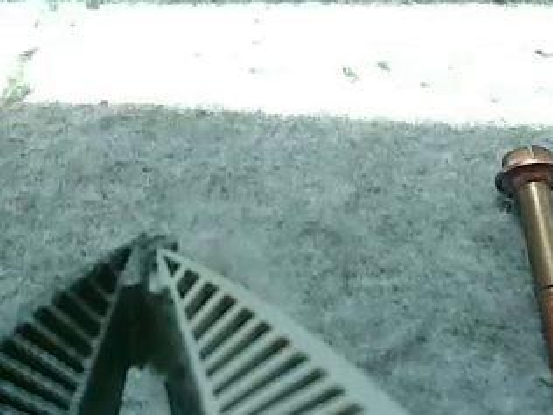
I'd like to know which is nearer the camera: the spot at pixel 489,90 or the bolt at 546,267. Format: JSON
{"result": "bolt at 546,267"}

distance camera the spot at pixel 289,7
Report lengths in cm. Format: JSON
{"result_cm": 30.4}

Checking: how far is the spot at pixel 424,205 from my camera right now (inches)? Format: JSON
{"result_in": 10.1}

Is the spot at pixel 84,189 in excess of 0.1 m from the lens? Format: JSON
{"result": true}

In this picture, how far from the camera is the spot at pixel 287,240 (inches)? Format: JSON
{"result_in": 9.7}

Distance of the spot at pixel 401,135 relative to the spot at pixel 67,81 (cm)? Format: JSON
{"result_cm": 11.9}

